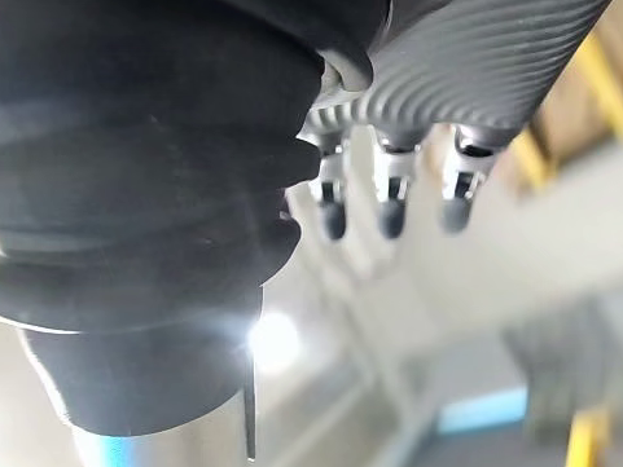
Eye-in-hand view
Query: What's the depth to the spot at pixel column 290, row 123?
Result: It's about 75 millimetres away.
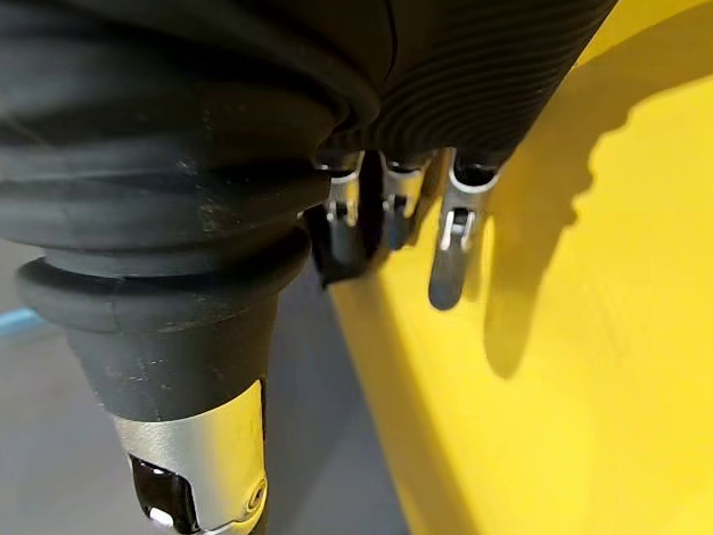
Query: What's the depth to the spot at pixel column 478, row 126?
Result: It's about 89 millimetres away.
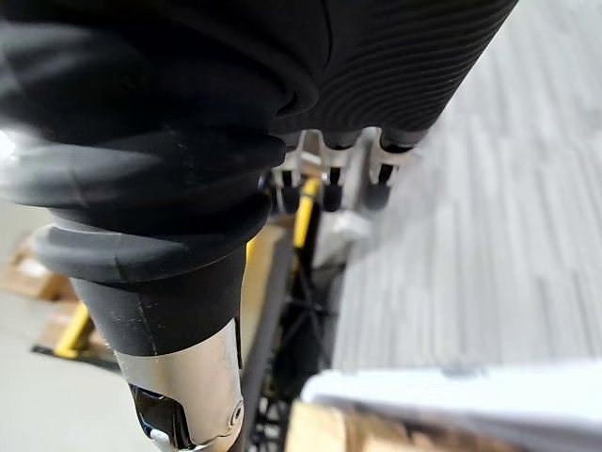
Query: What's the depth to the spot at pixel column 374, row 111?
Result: It's about 83 millimetres away.
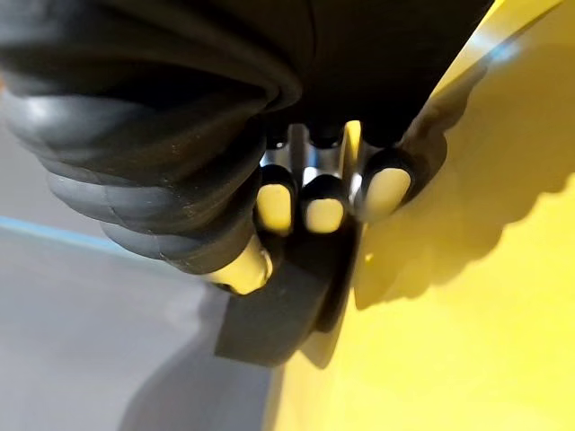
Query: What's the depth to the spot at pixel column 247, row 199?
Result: It's about 74 millimetres away.
